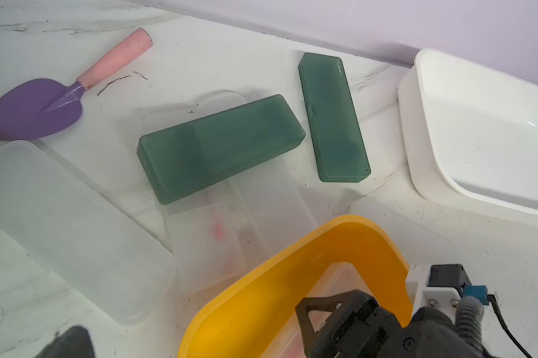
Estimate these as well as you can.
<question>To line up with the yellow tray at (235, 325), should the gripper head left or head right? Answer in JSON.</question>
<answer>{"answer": "left"}</answer>
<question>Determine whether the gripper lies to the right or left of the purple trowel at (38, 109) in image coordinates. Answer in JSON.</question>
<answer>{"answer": "right"}</answer>
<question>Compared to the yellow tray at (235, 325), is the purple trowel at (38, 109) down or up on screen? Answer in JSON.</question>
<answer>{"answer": "up"}</answer>
